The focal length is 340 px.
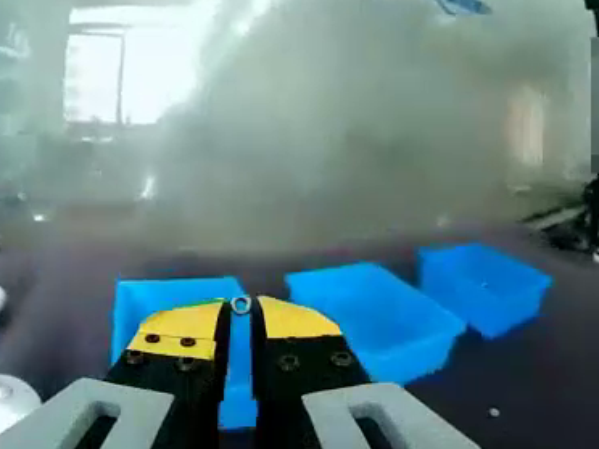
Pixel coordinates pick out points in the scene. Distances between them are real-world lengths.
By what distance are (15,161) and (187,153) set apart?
285 mm

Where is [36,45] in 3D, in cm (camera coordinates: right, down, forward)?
(-38.8, -25.3, 34.3)

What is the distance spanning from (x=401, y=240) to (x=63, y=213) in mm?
612

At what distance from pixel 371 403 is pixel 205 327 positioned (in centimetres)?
4.9

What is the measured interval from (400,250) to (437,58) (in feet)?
1.294

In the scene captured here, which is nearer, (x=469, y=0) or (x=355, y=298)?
(x=355, y=298)

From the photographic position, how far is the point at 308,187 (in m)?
0.581

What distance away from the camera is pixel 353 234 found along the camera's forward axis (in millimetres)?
647

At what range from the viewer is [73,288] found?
0.351 m

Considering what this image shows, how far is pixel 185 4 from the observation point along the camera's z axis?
1.355 ft

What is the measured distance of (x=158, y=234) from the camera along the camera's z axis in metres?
0.510

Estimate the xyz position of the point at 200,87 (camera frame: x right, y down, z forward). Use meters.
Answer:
(-0.145, -0.202, 0.463)

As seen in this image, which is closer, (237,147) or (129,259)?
(129,259)

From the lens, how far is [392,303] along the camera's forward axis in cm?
36.7

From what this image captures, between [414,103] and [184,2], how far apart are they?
46.3 cm

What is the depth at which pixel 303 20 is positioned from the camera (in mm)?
489

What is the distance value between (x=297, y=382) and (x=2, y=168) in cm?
56.0

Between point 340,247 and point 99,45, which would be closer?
point 99,45

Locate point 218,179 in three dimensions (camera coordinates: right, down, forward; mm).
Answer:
(-126, -69, 518)

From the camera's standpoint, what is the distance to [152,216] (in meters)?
0.498

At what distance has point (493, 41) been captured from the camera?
26.69 inches
